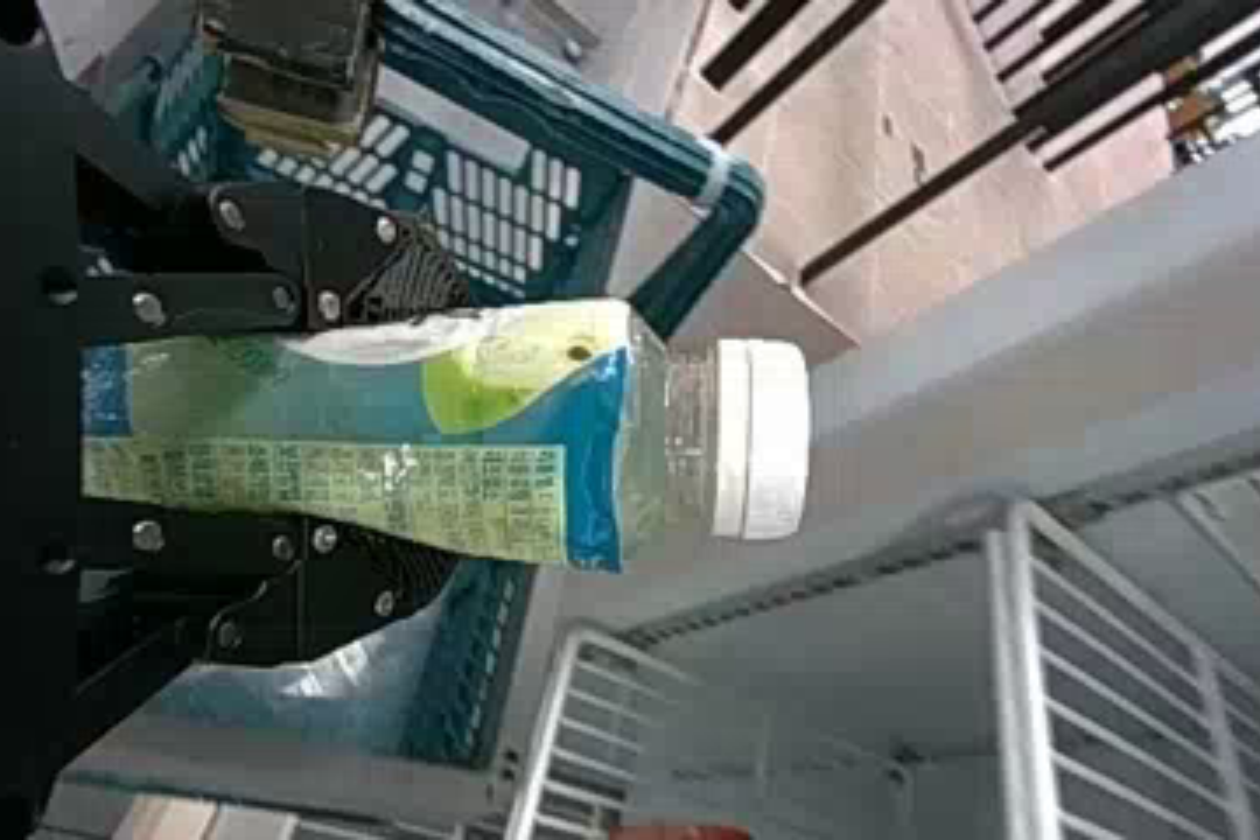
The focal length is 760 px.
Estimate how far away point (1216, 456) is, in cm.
26.0
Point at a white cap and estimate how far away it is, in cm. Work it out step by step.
Position in the image: (761, 365)
Endpoints: (761, 537), (765, 341)
Span in the image = √((765 − 761)² + (537 − 341)²) = 196 px
Real span ≈ 3.9 cm
Depth = focal length × real span / span in the image = 760 × 3.9 / 196 = 15.1 cm
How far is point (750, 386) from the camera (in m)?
0.151
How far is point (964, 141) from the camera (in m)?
2.243
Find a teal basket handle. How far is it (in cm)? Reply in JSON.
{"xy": [477, 64], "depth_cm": 18.3}
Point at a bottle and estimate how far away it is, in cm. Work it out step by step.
Position in the image: (491, 432)
Endpoints: (446, 316), (446, 547)
Span in the image = 547 − 316 = 231 px
Real span ≈ 4.4 cm
Depth = focal length × real span / span in the image = 760 × 4.4 / 231 = 14.5 cm
